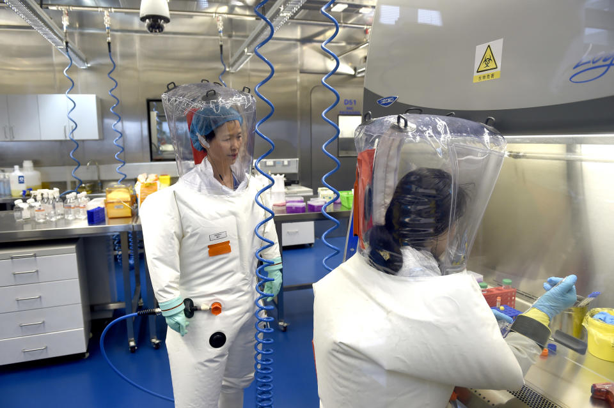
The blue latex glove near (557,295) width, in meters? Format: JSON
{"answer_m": 0.10}

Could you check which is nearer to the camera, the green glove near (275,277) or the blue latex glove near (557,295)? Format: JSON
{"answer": "blue latex glove"}

